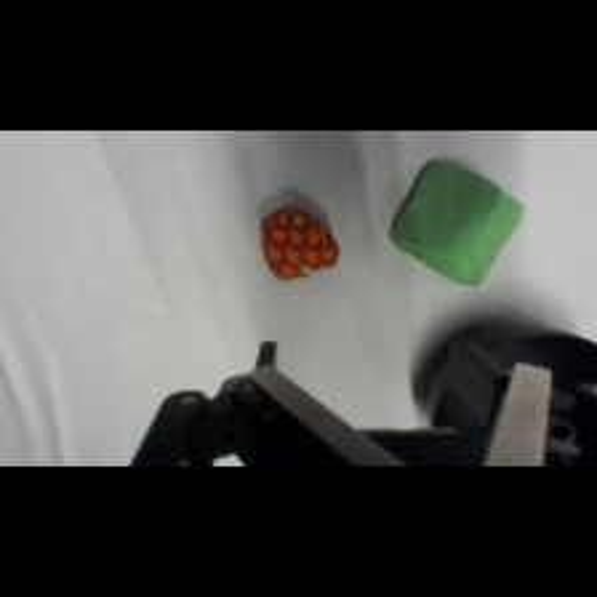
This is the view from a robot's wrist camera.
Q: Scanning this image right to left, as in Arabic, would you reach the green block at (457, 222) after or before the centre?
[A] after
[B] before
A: B
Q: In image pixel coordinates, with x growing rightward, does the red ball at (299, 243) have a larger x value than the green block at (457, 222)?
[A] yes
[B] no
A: B
